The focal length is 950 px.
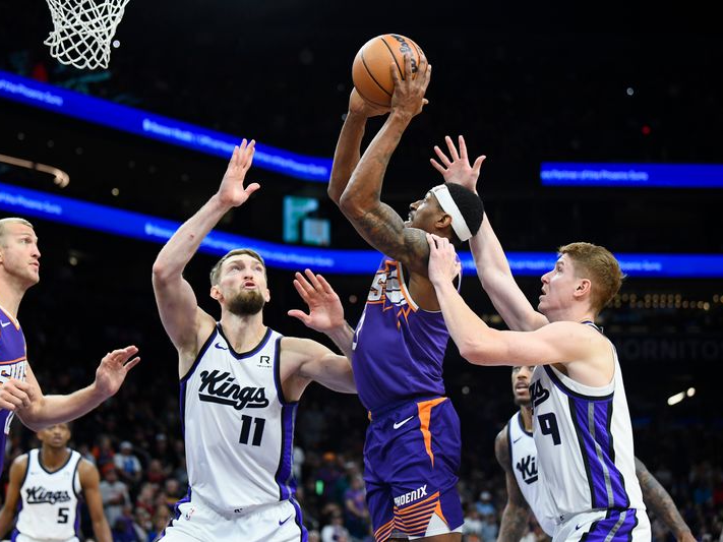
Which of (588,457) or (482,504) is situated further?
(482,504)

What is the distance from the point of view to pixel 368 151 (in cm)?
449

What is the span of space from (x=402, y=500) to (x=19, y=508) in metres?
5.00

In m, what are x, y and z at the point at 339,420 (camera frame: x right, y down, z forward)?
(-0.49, 3.30, 21.01)

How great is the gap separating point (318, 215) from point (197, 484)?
63.2ft

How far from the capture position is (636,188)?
75.1 feet

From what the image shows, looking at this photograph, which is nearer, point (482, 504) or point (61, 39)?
point (61, 39)

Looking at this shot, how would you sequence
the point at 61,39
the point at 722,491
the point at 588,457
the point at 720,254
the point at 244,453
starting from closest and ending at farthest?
the point at 588,457 → the point at 244,453 → the point at 61,39 → the point at 722,491 → the point at 720,254

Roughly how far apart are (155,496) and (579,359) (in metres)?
10.1

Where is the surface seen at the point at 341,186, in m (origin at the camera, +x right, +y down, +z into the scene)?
(-0.11, -0.44, 4.94)

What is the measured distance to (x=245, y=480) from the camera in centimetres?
484

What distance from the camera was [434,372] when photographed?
15.4 ft

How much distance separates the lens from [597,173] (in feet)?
74.6

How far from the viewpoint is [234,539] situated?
15.4ft

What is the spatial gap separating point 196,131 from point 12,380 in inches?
696

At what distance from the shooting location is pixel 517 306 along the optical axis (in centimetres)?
487

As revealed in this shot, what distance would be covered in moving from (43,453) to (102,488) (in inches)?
166

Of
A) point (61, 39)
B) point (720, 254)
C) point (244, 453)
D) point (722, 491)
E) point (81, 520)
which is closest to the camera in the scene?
point (244, 453)

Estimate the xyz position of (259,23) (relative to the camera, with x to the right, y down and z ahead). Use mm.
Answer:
(-2829, -6874, 26412)

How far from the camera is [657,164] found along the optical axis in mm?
22925

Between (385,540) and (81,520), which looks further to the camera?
(81,520)

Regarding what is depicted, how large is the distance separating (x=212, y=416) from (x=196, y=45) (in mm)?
21665

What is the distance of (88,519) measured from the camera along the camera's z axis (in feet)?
39.0
